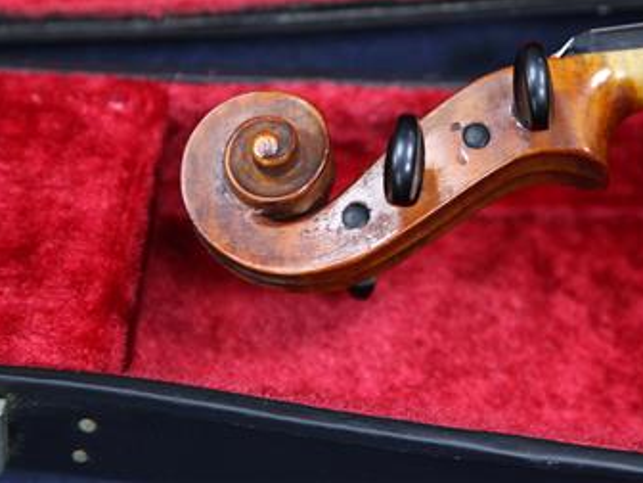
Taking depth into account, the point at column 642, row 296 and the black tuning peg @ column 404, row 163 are 150 millimetres apart.
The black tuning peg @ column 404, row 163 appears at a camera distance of 423 millimetres.
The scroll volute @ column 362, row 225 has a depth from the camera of 442 millimetres.
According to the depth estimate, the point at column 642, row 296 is 547 millimetres from the camera.
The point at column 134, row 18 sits 550 millimetres from the camera.
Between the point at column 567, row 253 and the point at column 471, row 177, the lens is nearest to the point at column 471, row 177.
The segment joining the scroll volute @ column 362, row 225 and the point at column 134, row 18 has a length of 142 millimetres.
